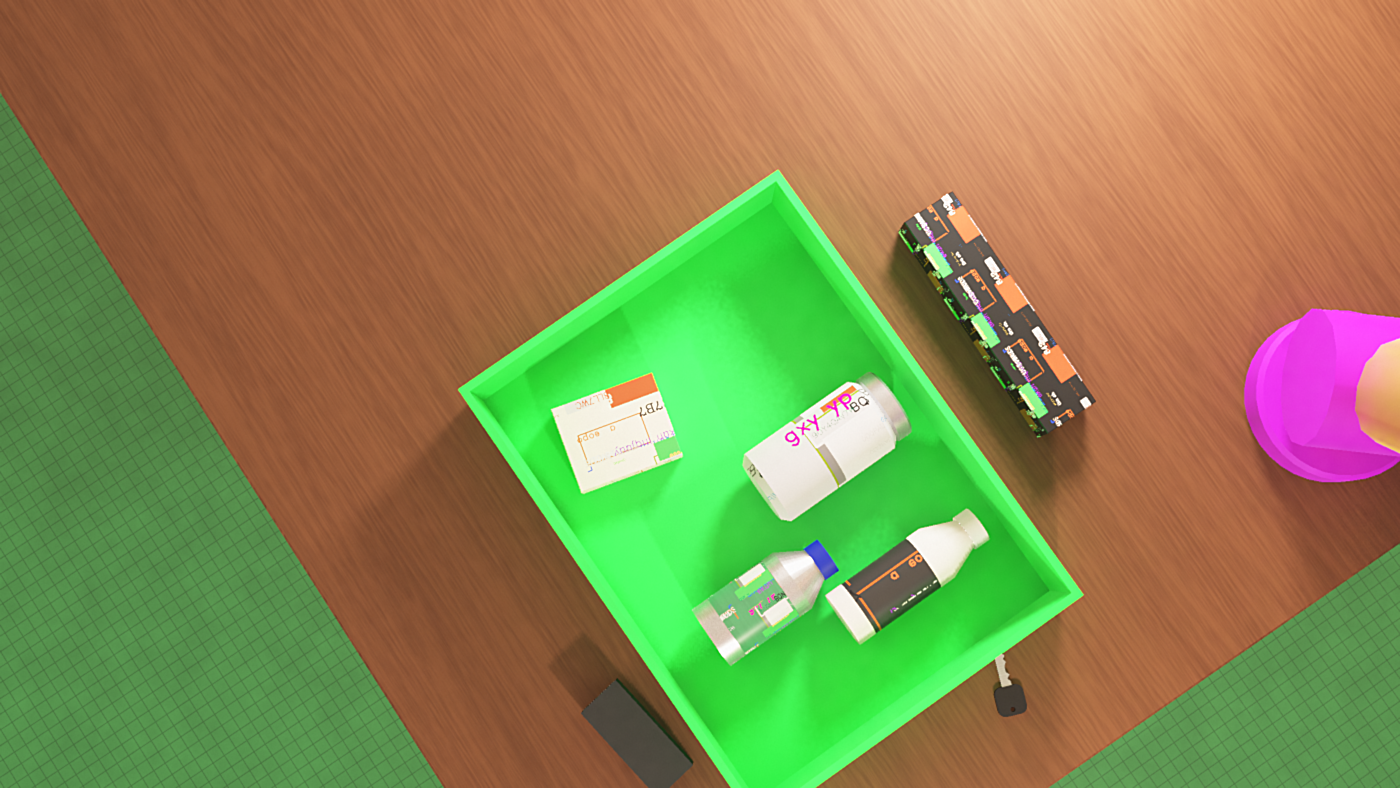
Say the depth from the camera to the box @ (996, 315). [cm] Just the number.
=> 121
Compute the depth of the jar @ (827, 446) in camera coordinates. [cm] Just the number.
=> 117
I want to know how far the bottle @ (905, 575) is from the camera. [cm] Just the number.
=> 118
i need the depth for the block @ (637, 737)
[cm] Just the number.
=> 119
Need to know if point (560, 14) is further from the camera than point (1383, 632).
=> No.
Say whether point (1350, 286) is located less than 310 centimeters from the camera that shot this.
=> Yes.
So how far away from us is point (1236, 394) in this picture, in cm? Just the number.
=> 124
